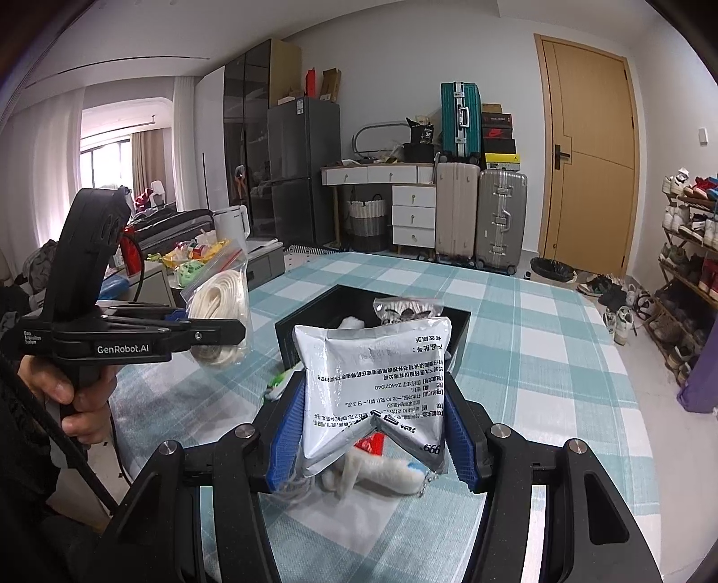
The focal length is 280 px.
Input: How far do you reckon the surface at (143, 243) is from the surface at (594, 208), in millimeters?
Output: The vector from the surface at (143, 243) to the surface at (594, 208) has a length of 3306 mm.
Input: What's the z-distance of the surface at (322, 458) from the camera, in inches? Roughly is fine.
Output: Relative to the camera, the surface at (322, 458) sits at a depth of 4 in.
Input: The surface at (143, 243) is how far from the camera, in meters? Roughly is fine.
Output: The surface at (143, 243) sits 1.26 m from the camera.
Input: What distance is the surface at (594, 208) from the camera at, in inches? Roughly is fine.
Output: From the lens, the surface at (594, 208) is about 62 in away.
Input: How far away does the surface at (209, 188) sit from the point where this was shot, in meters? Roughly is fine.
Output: The camera is separated from the surface at (209, 188) by 2.69 m.
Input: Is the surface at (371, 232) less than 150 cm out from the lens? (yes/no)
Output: No.
